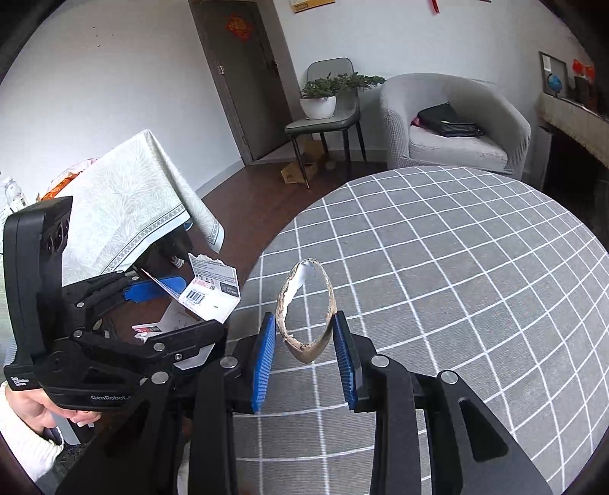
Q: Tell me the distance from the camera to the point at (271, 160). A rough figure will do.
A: 2198 mm.
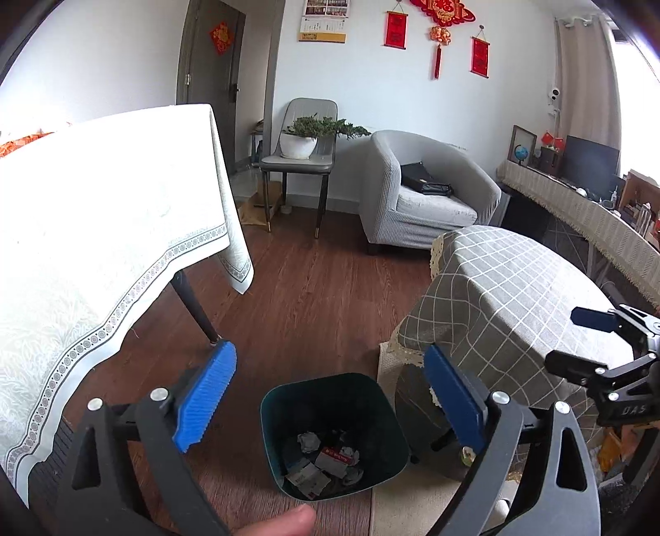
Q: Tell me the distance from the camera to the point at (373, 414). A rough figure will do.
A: 451 mm.
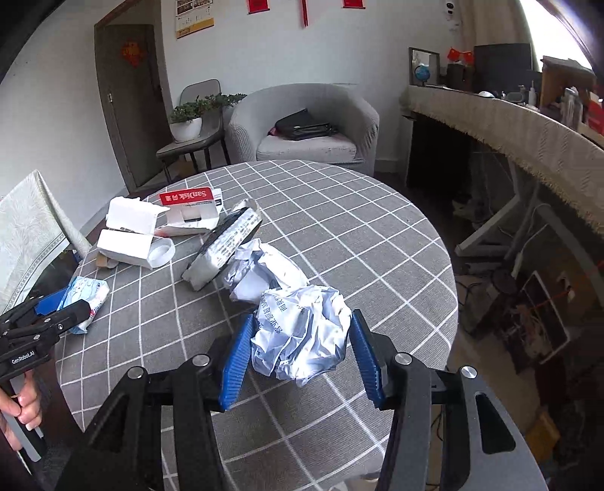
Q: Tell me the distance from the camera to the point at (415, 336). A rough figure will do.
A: 139 mm.
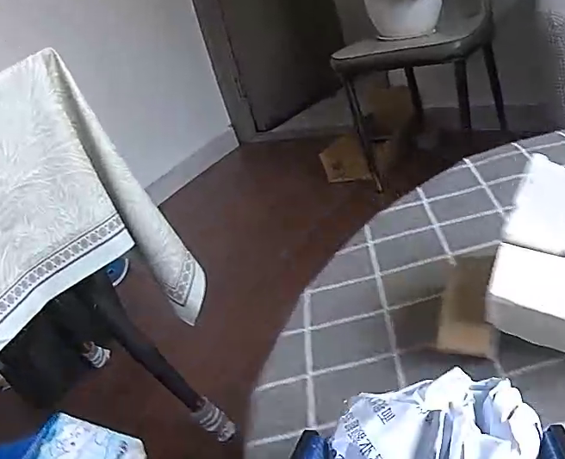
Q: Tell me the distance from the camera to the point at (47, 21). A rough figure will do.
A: 1785 mm.
